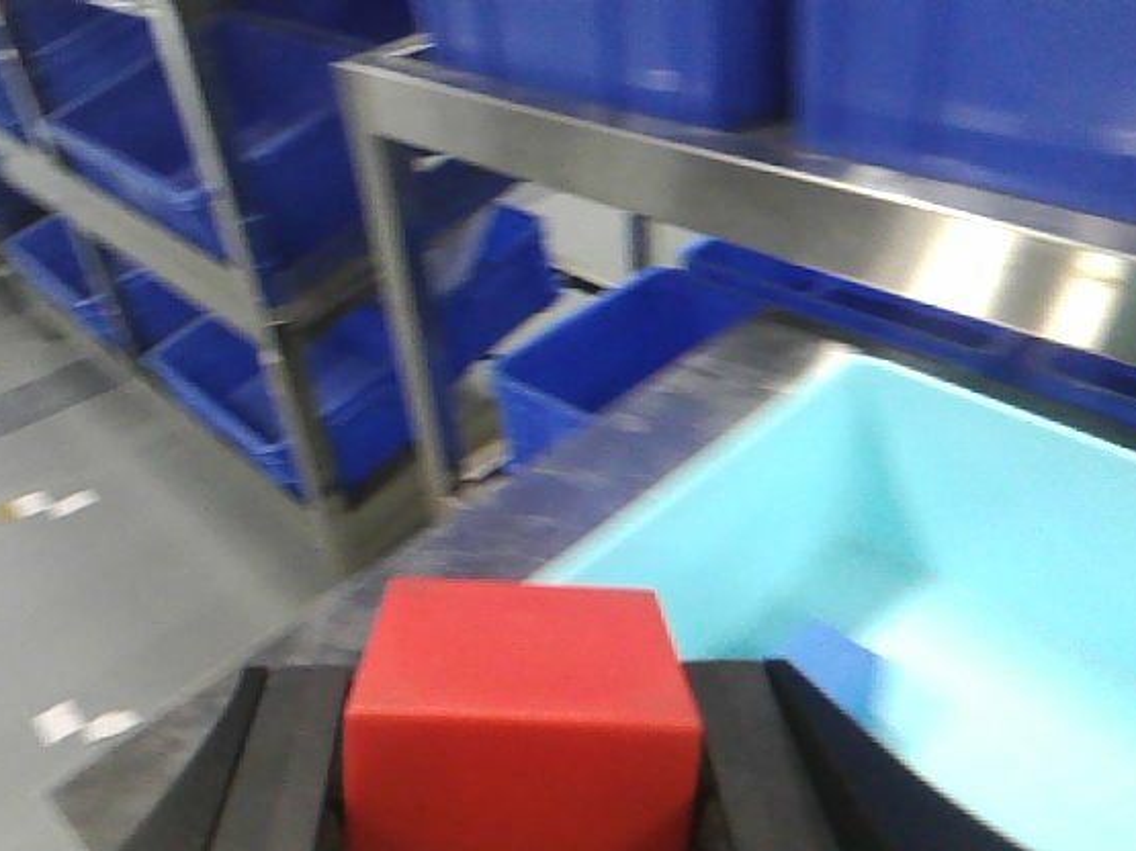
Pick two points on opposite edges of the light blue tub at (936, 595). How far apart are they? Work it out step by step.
Real span ≈ 13.1 cm
Edge pixels: (872, 712), (1036, 417)
Apparent span = sqrt((1036 - 872)^2 + (712 - 417)^2) = 338 px
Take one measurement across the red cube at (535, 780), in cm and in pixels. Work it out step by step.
Real span ≈ 3.2 cm
Edge pixels: (346, 780), (696, 780)
Apparent span = 696 - 346 = 350 px
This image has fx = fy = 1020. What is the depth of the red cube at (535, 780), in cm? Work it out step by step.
Depth = focal length * real span / apparent span = 1020 * 3.2 / 350 = 9.3 cm
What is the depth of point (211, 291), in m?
1.421
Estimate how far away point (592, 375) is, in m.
1.284
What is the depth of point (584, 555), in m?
0.370
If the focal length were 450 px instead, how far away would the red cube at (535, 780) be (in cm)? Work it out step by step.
Depth = focal length * real span / apparent span = 450 * 3.2 / 350 = 4.1 cm
